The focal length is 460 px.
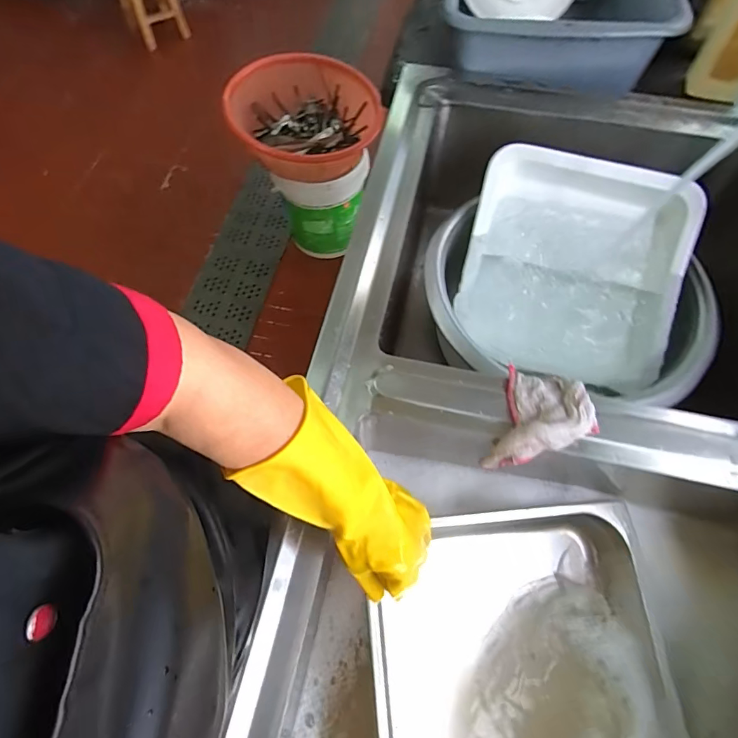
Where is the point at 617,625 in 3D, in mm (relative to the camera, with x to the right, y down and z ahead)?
(313, 323, 575)

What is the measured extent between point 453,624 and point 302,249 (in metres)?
1.32

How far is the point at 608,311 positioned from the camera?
679 mm

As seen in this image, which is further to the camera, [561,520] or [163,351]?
[561,520]

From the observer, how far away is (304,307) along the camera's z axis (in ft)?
5.00

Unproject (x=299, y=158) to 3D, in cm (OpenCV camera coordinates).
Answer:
(-18.2, -55.1, 119.5)

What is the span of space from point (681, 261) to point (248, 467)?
0.70m

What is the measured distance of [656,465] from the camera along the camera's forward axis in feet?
1.59

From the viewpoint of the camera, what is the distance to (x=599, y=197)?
2.385 ft

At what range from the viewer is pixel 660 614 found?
611 millimetres

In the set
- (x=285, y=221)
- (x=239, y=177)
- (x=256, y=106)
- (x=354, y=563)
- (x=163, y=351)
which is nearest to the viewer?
(x=163, y=351)

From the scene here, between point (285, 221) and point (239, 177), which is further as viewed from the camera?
point (239, 177)

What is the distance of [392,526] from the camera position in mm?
391

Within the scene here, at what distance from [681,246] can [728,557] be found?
0.44 m

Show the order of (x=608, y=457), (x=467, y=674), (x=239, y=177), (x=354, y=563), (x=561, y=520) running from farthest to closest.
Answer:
(x=239, y=177) > (x=561, y=520) > (x=467, y=674) > (x=608, y=457) > (x=354, y=563)

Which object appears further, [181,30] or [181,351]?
[181,30]

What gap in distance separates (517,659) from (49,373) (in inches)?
23.70

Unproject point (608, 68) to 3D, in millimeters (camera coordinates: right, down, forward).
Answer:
(398, -498, 757)

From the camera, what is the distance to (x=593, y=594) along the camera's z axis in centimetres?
59.6

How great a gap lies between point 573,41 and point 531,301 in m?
0.41

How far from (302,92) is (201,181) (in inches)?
27.90

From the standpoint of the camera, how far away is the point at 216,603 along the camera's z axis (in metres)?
0.25

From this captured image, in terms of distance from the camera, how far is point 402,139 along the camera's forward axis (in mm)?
743
